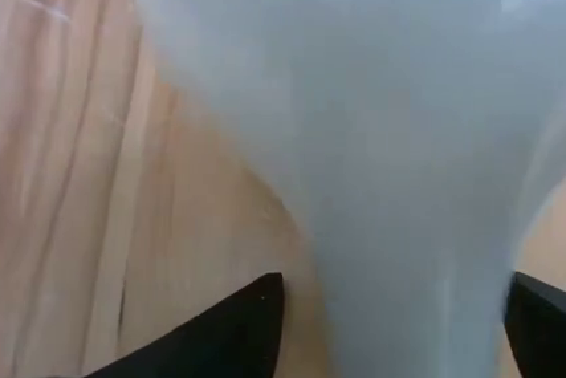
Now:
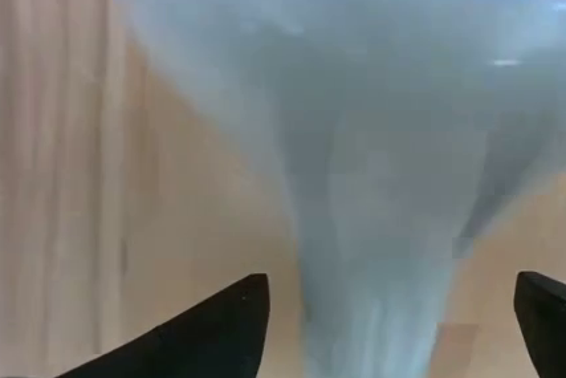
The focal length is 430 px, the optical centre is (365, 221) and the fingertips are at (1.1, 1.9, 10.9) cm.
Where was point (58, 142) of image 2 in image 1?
[65, 183]
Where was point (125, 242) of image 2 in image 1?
[125, 289]
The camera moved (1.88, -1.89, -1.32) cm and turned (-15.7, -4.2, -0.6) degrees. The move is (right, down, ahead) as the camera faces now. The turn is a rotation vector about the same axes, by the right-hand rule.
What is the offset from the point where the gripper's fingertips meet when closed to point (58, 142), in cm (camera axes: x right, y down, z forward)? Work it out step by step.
In image 1: (65, 183)
Lens distortion: small
With the camera's turn undone = (65, 183) rotated by (15.7, 4.2, 0.6) degrees = (94, 60)
Shift in y = 60 - 142 = -82 px
Pixels from centre = 60 - 221 = -161 px
Depth = (focal length · move down - pixels from centre · move ahead) / shift = (430 · (-1.89) - (-161) · (-1.32)) / (-82) = (-812.7 - 212.52) / (-82) = -1025.22 / (-82) = 12.5 cm
Right of the camera = (x - centre x) · depth / focal length = (58 - 365) · 12.5 / 430 = -8.9 cm
Down from the camera = (y - centre y) · depth / focal length = (142 - 221) · 12.5 / 430 = -2.3 cm
Offset = (right, down, depth) - fingertips = (-8.9, -2.3, 12.5) - (1.1, 1.9, 10.9) = (-10.0, -4.2, 1.6) cm
Between the fingers? no
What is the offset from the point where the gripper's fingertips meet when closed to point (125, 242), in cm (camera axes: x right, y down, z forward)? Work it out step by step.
In image 1: (125, 289)
Lens distortion: small
With the camera's turn undone = (125, 289) rotated by (15.7, 4.2, 0.6) degrees = (166, 168)
Shift in y = 168 - 242 = -74 px
Pixels from centre = 168 - 221 = -53 px
Depth = (focal length · move down - pixels from centre · move ahead) / shift = (430 · (-1.89) - (-53) · (-1.32)) / (-74) = (-812.7 - 69.96) / (-74) = -882.66 / (-74) = 11.9 cm
Right of the camera = (x - centre x) · depth / focal length = (125 - 365) · 11.9 / 430 = -6.6 cm
Down from the camera = (y - centre y) · depth / focal length = (242 - 221) · 11.9 / 430 = 0.6 cm
Offset = (right, down, depth) - fingertips = (-6.6, 0.6, 11.9) - (1.1, 1.9, 10.9) = (-7.7, -1.3, 1.0) cm
Between the fingers? no
